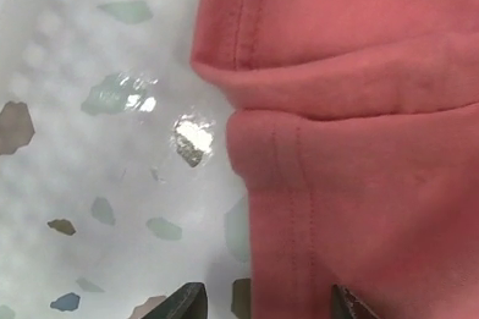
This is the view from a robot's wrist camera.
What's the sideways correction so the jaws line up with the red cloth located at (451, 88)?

Right by 5 cm.

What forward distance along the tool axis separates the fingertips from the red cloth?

Approximately 3 cm.

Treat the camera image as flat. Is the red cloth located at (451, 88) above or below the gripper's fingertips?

Above.

